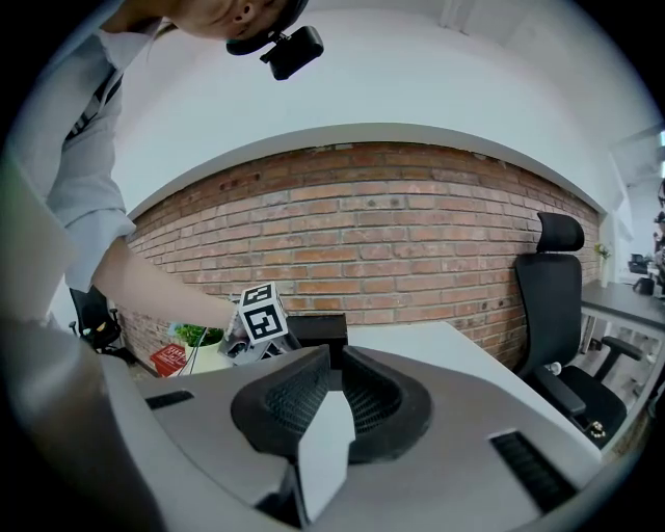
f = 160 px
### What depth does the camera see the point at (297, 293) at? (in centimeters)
60.3

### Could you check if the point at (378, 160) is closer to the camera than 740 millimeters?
Yes

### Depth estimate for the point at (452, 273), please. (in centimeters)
53.8

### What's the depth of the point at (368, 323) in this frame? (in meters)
0.579

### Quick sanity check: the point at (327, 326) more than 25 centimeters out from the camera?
Yes

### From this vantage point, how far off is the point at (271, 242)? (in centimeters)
60.9

